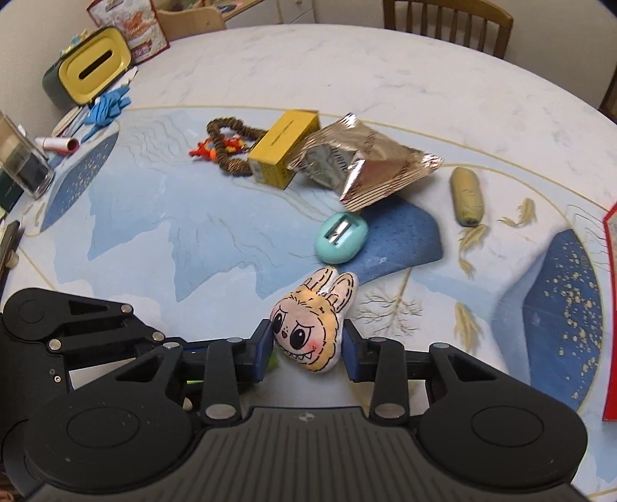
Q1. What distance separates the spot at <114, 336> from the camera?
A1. 5.0 inches

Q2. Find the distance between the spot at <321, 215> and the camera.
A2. 8.8 inches

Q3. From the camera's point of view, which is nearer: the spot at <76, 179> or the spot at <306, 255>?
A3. The spot at <306, 255>

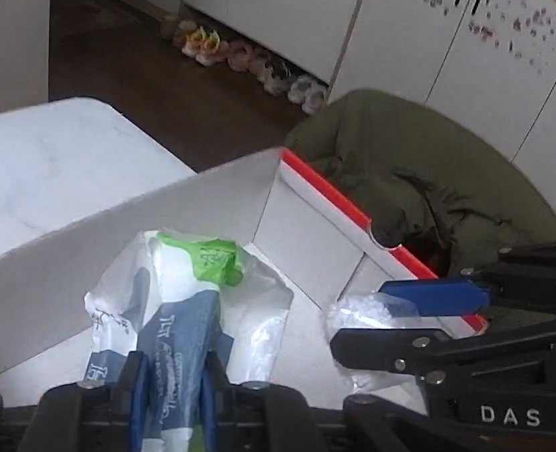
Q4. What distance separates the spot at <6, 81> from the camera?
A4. 46.2 inches

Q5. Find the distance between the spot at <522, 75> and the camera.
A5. 61.2 inches

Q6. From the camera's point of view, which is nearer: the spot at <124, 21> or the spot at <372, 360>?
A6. The spot at <372, 360>

